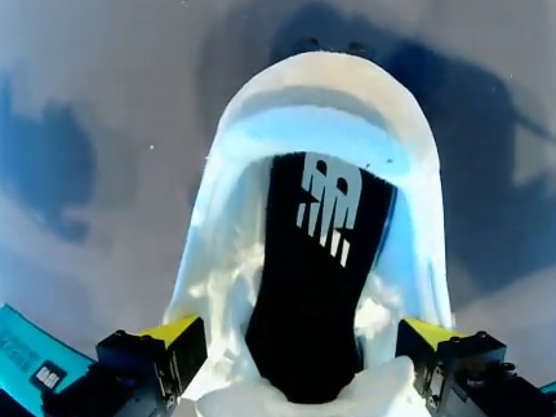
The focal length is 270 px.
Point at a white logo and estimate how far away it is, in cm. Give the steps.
Pixel: (332, 180)
Endpoints: (301, 204), (356, 214)
Size in pixels = √((356 − 301)² + (214 − 204)²) = 56 px
True size ≈ 2.6 cm
Depth = focal length × true size / size in pixels = 270 × 2.6 / 56 = 12.5 cm
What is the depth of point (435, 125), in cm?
15.2
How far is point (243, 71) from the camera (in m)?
0.150
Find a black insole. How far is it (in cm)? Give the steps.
Pixel: (302, 185)
Endpoints: (263, 270), (362, 288)
Size in pixels = √((362 − 263)² + (288 − 270)²) = 101 px
True size ≈ 5.1 cm
Depth = focal length × true size / size in pixels = 270 × 5.1 / 101 = 13.6 cm
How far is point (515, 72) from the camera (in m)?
0.132
